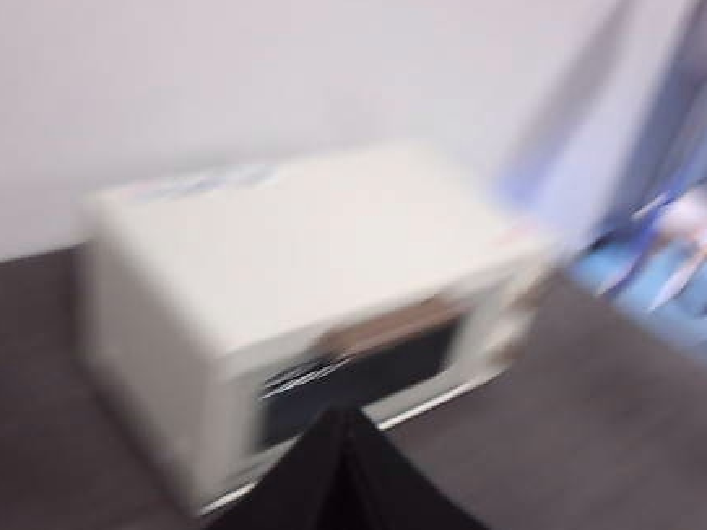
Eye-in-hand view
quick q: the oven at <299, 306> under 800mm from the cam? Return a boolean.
true

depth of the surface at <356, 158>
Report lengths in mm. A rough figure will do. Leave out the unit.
734

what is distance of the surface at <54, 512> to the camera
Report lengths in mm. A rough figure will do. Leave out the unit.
580

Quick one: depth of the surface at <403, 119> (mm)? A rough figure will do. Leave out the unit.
1102

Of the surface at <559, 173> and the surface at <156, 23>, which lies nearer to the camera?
surface at <156, 23>

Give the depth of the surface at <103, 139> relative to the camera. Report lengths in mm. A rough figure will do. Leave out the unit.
796

